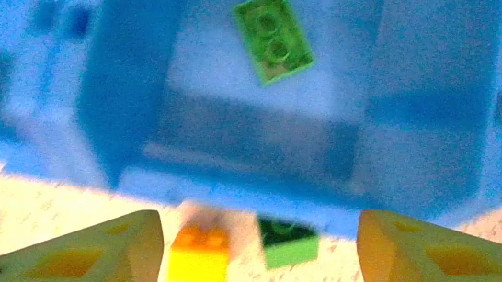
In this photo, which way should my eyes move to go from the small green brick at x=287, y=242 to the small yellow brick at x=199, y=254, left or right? left
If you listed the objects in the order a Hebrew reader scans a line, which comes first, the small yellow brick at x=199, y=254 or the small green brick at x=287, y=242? the small green brick
